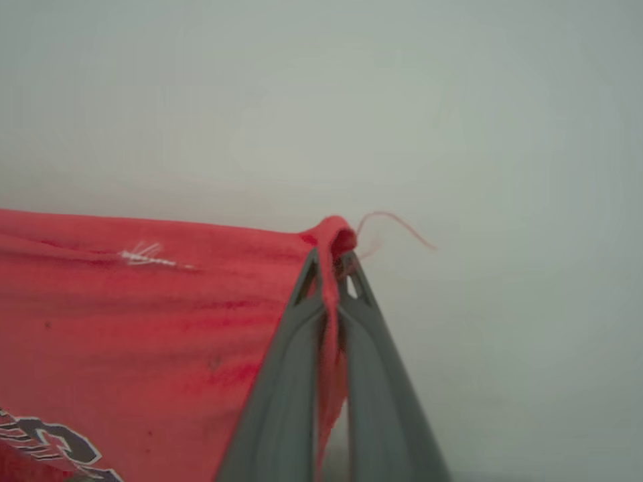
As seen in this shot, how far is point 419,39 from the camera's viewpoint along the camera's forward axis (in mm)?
243

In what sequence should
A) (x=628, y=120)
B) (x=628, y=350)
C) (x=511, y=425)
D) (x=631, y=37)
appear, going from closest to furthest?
(x=628, y=120) < (x=631, y=37) < (x=628, y=350) < (x=511, y=425)

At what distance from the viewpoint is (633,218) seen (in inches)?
8.77

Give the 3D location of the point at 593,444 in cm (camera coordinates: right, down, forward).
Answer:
(29.8, 22.5, 34.0)

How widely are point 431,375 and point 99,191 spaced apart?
0.345 meters

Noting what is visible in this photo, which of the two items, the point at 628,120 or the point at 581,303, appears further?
the point at 581,303

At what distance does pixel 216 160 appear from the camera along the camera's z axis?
0.804 feet

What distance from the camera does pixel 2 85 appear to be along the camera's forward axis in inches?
9.61

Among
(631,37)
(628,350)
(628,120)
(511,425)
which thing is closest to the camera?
(628,120)

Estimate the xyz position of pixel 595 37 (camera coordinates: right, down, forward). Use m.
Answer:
(0.203, -0.151, 0.227)

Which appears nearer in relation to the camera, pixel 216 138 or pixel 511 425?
pixel 216 138

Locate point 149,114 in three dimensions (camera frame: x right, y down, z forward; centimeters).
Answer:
(-12.3, -9.2, 23.6)

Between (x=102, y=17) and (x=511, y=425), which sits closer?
(x=102, y=17)

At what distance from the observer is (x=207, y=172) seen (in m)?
0.251

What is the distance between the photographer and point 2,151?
0.268m

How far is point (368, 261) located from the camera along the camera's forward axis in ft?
0.886

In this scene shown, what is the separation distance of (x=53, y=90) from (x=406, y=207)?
0.909 feet

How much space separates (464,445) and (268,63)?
0.439 m

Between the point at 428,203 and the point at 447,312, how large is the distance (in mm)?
106

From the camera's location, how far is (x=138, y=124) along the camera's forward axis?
0.789ft

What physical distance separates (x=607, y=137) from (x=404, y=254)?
0.508 ft

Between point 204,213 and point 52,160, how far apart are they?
5.19 inches

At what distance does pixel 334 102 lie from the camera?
0.217 m
